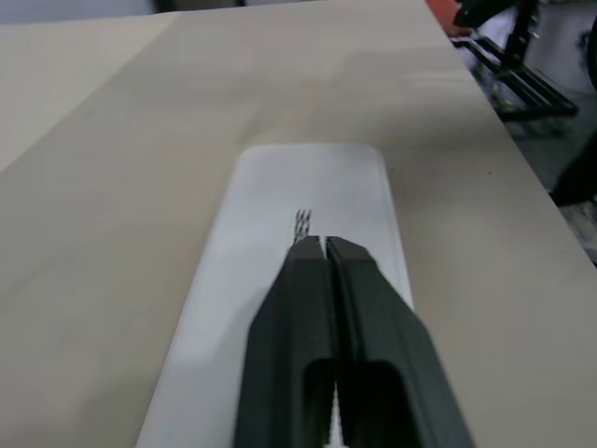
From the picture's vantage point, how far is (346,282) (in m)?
0.07

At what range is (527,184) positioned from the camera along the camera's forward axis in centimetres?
25.1

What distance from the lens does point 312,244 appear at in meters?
0.08

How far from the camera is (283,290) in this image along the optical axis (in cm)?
7.0

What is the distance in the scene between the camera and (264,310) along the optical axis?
0.226 ft

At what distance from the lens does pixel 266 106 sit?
1.168 feet
